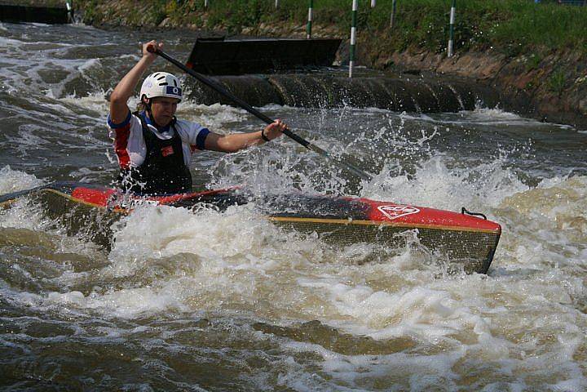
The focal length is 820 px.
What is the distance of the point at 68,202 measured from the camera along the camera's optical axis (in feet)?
18.2

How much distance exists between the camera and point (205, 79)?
5.80 metres

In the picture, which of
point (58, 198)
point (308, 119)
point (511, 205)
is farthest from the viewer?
point (308, 119)

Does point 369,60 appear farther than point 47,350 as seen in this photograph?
Yes

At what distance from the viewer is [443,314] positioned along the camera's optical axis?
425 centimetres

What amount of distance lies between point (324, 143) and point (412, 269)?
15.7ft

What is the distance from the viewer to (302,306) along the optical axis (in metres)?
4.38

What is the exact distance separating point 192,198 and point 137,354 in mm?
1742

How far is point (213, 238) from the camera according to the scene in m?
5.16

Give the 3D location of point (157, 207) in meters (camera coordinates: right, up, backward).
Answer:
(-0.86, -0.07, -5.17)

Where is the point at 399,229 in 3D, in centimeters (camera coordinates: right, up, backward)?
(63, -20, -485)

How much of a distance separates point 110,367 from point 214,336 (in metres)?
0.57

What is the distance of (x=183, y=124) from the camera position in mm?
5316

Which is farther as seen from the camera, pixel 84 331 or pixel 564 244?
pixel 564 244

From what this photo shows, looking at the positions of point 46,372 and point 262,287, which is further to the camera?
point 262,287

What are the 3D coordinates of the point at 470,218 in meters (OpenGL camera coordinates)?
(1.04, -0.13, -4.79)

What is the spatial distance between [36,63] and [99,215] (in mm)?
8418

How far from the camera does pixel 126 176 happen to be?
5230mm

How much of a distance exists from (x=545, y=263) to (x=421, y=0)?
38.1 ft

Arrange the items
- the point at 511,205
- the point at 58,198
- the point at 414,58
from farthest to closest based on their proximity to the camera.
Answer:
the point at 414,58 > the point at 511,205 > the point at 58,198

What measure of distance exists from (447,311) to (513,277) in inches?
34.6

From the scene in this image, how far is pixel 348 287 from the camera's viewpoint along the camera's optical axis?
15.1 ft

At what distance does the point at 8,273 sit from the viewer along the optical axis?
15.3 ft
